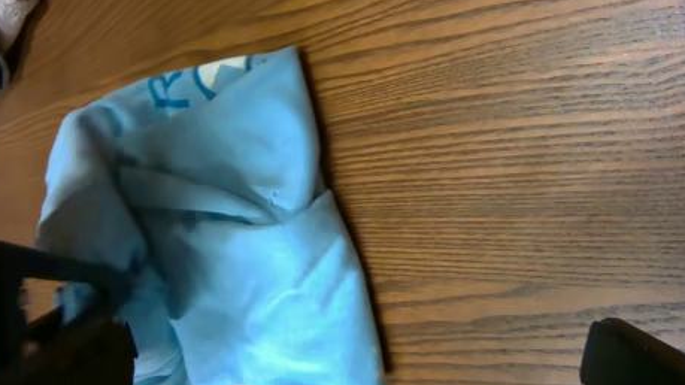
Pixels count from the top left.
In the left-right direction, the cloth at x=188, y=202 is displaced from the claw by 9.9 centimeters to the left.
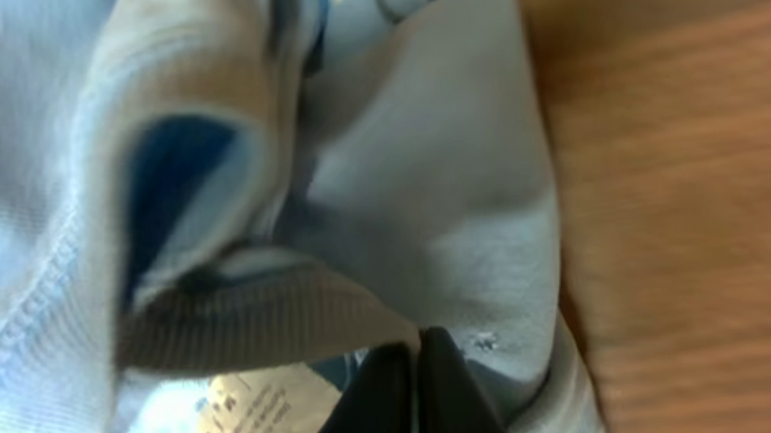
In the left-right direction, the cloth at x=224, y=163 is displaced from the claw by 4.2 centimeters to the left.
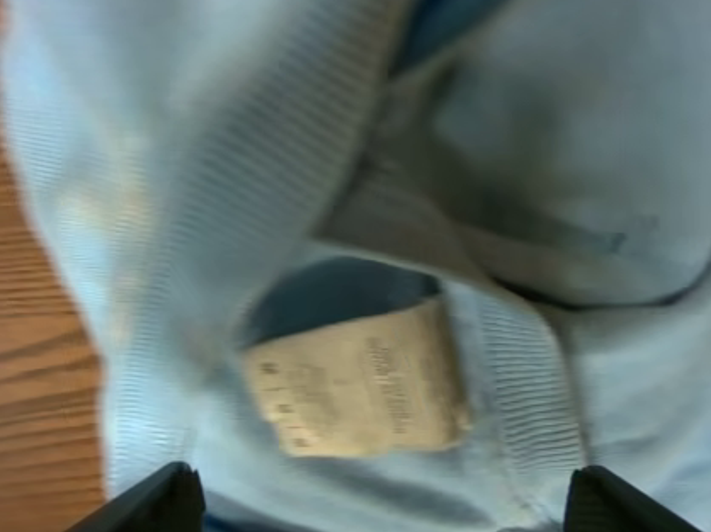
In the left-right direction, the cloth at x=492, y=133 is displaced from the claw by 2.7 centimeters to the right.
